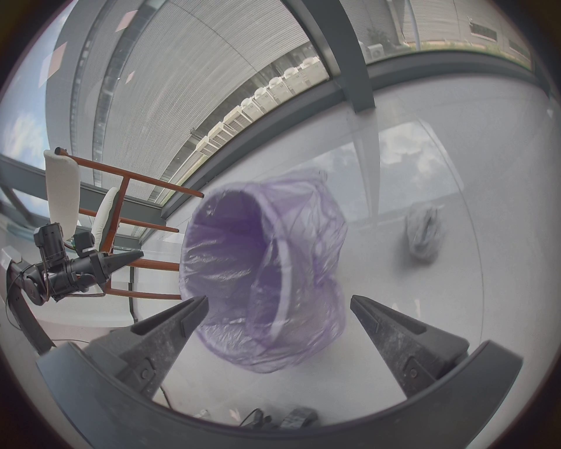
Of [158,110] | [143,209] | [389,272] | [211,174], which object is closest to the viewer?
[389,272]

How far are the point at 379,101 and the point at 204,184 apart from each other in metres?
0.81

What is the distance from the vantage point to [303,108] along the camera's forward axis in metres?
0.40

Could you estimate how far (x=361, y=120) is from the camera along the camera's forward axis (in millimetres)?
329

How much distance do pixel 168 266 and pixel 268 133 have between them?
55.4 centimetres

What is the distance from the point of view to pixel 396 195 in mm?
263

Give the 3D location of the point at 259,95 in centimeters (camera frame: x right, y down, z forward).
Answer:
(-6.4, -43.9, 41.4)

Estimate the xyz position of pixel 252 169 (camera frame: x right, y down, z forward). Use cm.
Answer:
(-9.7, -20.3, 53.7)

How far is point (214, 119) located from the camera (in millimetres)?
483

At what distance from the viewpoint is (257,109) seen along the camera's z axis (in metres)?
0.47

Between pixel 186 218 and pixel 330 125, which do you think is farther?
pixel 186 218

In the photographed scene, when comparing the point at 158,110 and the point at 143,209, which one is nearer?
the point at 158,110

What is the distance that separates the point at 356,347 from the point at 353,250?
21.5cm

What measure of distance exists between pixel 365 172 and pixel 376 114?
0.601 ft

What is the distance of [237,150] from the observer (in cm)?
55.3

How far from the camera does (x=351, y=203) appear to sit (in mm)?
318

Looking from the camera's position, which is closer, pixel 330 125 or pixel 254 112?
pixel 330 125

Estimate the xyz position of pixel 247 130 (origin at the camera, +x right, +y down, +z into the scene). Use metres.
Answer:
(-0.123, -0.372, 0.535)

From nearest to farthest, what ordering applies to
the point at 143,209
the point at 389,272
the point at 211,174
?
1. the point at 389,272
2. the point at 211,174
3. the point at 143,209

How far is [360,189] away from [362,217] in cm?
6.6

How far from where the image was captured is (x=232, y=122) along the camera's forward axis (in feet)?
1.67

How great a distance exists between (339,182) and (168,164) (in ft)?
2.70

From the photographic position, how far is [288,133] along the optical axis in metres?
0.47
